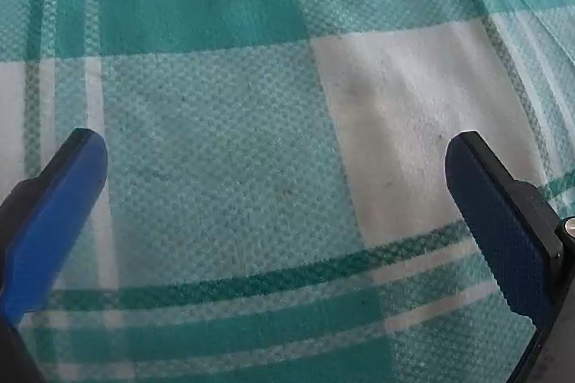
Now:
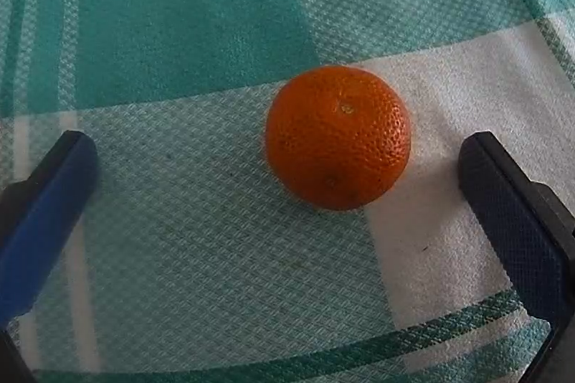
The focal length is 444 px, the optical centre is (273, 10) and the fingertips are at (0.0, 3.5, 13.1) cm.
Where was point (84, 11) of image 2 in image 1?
out of view
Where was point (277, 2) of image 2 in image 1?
out of view
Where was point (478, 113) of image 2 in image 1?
[431, 84]
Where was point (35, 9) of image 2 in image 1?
out of view
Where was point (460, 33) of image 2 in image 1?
[419, 21]
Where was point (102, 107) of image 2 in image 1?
[125, 55]
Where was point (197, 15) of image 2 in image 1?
out of view
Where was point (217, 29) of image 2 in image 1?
out of view
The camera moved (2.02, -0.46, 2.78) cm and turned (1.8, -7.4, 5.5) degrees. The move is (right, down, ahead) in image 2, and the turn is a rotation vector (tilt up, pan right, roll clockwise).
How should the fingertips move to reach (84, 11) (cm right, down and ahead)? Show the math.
In image 1: out of view, so can't triangulate
Depth ≈ 14.1 cm
Right of the camera ≈ -6.4 cm
Down from the camera ≈ 0.0 cm
From the fingertips = (right, down, depth) − fingertips = (-6.4, 0.0, 14.1) − (0.0, 3.5, 13.1) = (-6.4, -3.5, 1.0) cm
Between the fingers? no
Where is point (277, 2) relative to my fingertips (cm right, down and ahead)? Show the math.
In image 1: out of view, so can't triangulate
Depth ≈ 14.1 cm
Right of the camera = (x − centre x) × depth ÷ focal length = (277 − 273) × 14.1 ÷ 444 = 0.1 cm
Down from the camera = (y − centre y) × depth ÷ focal length = (2 − 10) × 14.1 ÷ 444 = -0.3 cm
From the fingertips = (right, down, depth) − fingertips = (0.1, -0.3, 14.1) − (0.0, 3.5, 13.1) = (0.1, -3.8, 1.0) cm
Between the fingers? no
